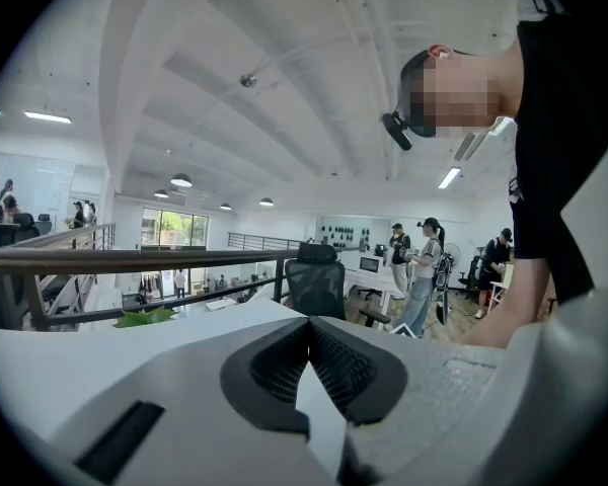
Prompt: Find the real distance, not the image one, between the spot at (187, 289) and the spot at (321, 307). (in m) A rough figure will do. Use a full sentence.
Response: The spot at (187, 289) and the spot at (321, 307) sit about 7.40 m from each other.

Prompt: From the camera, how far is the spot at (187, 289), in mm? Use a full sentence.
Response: The range from the camera to the spot at (187, 289) is 5922 mm.

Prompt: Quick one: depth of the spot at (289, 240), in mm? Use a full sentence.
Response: The distance between the lens and the spot at (289, 240) is 6059 mm.

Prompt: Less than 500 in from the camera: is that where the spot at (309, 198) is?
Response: yes

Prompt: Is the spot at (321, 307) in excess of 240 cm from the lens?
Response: no

